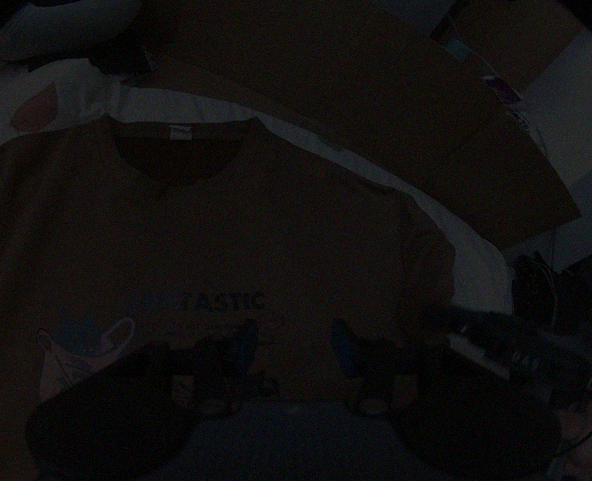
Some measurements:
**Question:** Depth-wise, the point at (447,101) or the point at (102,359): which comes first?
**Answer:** point at (102,359)

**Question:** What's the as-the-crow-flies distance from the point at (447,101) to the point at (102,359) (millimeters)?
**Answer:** 459

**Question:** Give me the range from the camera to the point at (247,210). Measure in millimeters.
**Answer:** 247

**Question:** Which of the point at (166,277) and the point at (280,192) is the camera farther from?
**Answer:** point at (280,192)

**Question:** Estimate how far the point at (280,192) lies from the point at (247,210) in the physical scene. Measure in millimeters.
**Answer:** 41

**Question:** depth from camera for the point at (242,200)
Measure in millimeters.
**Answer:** 249

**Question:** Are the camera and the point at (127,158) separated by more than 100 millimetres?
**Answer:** Yes

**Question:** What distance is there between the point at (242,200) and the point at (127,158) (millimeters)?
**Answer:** 126

